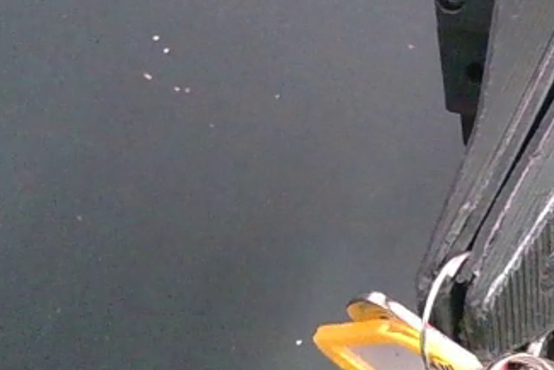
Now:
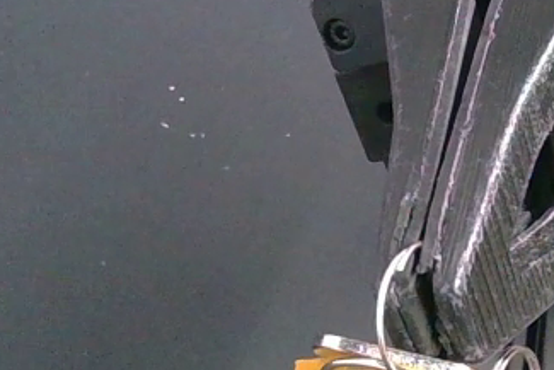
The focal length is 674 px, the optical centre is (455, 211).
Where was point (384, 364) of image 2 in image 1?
moved
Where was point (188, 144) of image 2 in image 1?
[172, 93]
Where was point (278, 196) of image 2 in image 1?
[266, 156]
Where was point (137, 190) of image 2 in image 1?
[116, 138]
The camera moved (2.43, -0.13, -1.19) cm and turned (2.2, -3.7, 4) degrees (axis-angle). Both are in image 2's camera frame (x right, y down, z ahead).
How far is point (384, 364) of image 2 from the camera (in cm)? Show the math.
Match in image 1: it moved, so can't triangulate
Depth ~ 9.0 cm
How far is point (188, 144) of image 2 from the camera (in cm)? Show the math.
Match in image 1: (172, 93)
Lens distortion: small
With the camera's turn undone = (172, 93) rotated by (-2.2, 3.7, -4) degrees = (217, 140)
Shift in x = 217 - 188 = 29 px
Pixels from centre = 217 - 455 = -238 px
Depth = (focal length * move right - pixels from centre * move ahead) / shift = (674 * 2.43 - (-238) * (-1.19)) / 29 = (1637.82 - 283.22) / 29 = 1354.6 / 29 = 46.7 cm
